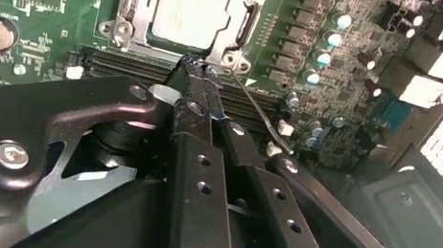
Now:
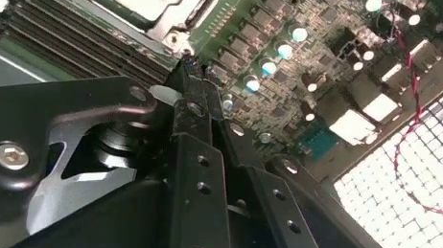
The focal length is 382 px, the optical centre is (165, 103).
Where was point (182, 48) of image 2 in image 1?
[239, 64]
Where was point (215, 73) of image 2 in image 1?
[274, 77]
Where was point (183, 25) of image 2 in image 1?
[235, 44]
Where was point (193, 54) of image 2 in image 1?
[250, 66]
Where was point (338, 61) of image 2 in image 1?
[389, 34]
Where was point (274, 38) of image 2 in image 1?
[321, 31]
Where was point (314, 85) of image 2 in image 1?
[373, 62]
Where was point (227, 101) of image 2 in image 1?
[293, 98]
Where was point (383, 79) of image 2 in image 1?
[439, 38]
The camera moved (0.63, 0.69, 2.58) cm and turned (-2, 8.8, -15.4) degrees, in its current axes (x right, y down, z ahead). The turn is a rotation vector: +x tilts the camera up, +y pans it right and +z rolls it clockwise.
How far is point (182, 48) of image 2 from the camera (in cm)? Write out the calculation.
Match in image 1: (239, 64)
Lens distortion: small
Without the rotation = (239, 64) rotated by (2, -8.8, 15.4) degrees = (190, 64)
Parallax in y = 64 − 48 = 16 px
Pixels from centre = 64 − 103 = -39 px
Depth = (focal length × move down − pixels from centre × move ahead) ÷ parallax = (382 × 0.69 − (-39) × 2.58) ÷ 16 = (263.58 − (-100.62)) ÷ 16 = 364.2 ÷ 16 = 22.8 cm
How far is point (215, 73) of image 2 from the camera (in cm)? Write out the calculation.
Match in image 1: (274, 77)
Lens distortion: small
Without the rotation = (274, 77) rotated by (2, -8.8, 15.4) degrees = (218, 86)
Parallax in y = 86 − 73 = 13 px
Pixels from centre = 86 − 103 = -17 px
Depth = (focal length × move down − pixels from centre × move ahead) ÷ parallax = (382 × 0.69 − (-17) × 2.58) ÷ 13 = (263.58 − (-43.86)) ÷ 13 = 307.44 ÷ 13 = 23.6 cm
